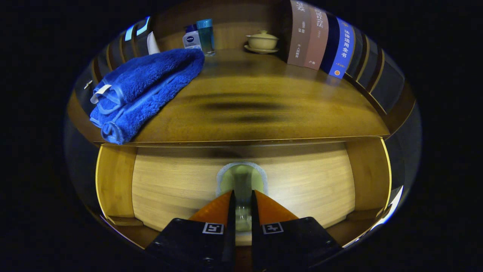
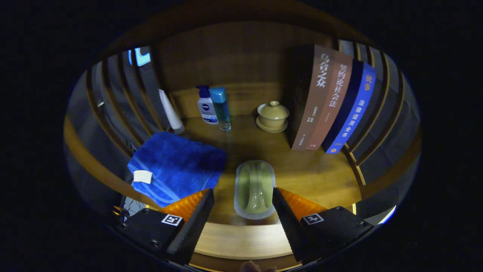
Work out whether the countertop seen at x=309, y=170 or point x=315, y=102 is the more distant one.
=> the countertop seen at x=309, y=170
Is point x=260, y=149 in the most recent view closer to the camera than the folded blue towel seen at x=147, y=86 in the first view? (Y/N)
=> N
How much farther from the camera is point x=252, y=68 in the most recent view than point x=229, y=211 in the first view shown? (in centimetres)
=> 17.7 cm
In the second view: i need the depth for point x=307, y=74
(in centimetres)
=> roughly 15.8 cm
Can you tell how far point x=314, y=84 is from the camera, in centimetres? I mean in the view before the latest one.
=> roughly 14.5 cm
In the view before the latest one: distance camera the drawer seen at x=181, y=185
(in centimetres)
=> roughly 12.0 cm
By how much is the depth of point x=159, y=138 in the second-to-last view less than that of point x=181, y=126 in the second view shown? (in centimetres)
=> 23.9 cm
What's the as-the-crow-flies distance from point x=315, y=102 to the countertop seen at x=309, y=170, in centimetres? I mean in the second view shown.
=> roughly 16.0 cm
